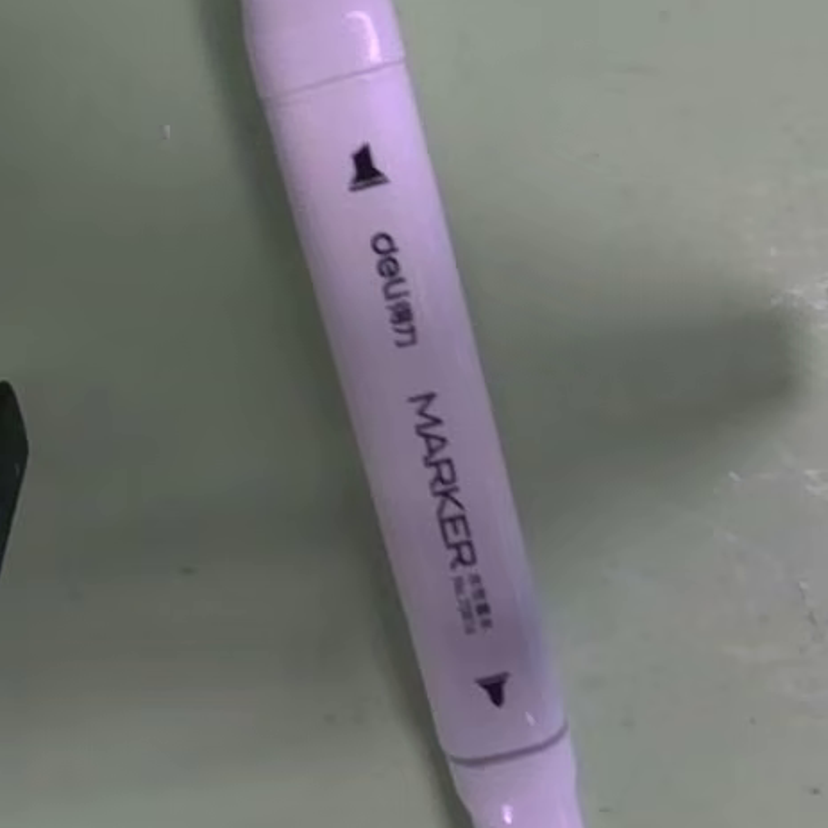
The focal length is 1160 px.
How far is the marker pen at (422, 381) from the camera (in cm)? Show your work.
Actual span ≈ 1.5 cm
Opposite edges: (346, 400), (482, 367)
Span in the image = √((482 - 346)² + (400 - 367)²) = 140 px
Depth = focal length · actual span / span in the image = 1160 · 1.5 / 140 = 12.4 cm
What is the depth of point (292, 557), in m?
0.148
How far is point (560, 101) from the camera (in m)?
0.133
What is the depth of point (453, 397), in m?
0.127
